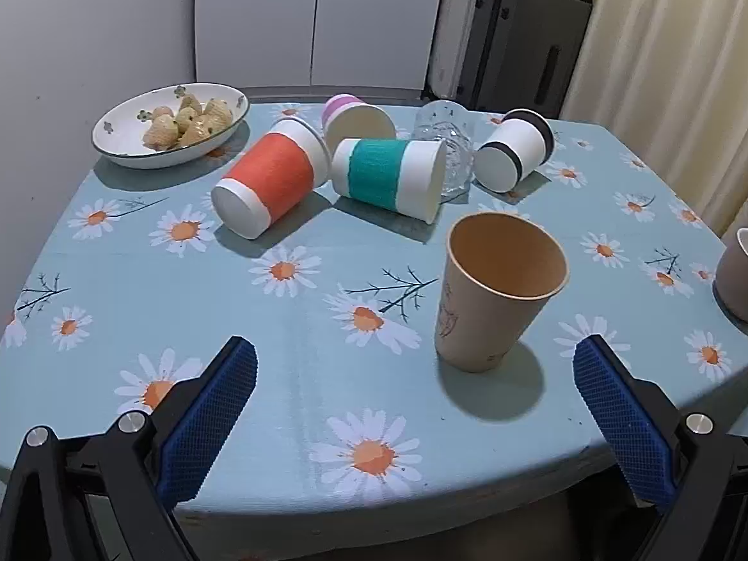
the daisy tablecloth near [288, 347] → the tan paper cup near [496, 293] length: 14.0cm
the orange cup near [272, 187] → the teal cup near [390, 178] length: 9.8cm
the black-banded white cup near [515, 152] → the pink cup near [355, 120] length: 16.5cm
